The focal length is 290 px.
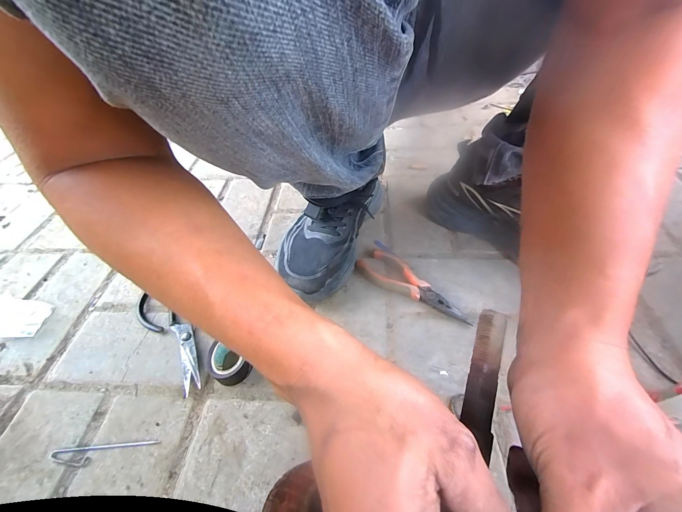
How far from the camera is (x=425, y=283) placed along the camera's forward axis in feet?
1.22

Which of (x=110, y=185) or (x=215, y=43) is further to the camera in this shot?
(x=110, y=185)

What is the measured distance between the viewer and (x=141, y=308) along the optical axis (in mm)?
382

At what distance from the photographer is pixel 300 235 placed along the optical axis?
0.39 m

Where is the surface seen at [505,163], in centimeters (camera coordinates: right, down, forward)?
(18.7, -10.5, 33.1)

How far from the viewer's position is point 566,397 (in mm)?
133

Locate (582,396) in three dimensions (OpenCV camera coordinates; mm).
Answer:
(108, 63, 129)

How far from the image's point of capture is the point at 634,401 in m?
0.12

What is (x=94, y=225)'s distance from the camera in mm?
172

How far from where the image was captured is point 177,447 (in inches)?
11.09

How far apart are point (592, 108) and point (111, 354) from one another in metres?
0.50

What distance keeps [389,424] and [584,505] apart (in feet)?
0.26

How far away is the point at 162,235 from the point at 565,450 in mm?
228

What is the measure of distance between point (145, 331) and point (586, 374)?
0.43 meters

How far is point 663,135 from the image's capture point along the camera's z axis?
162 millimetres

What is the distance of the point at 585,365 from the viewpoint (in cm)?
13.6

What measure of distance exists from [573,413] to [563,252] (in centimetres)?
8.4

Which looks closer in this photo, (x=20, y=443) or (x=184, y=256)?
(x=184, y=256)

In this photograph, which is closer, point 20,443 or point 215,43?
point 215,43

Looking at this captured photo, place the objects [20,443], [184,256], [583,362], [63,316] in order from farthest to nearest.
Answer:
[63,316] → [20,443] → [184,256] → [583,362]

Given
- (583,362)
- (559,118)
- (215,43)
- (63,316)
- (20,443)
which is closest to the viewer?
(215,43)

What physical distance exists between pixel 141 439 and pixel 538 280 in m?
0.38

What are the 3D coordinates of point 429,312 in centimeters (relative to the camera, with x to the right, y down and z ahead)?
(10.9, 7.0, 35.9)
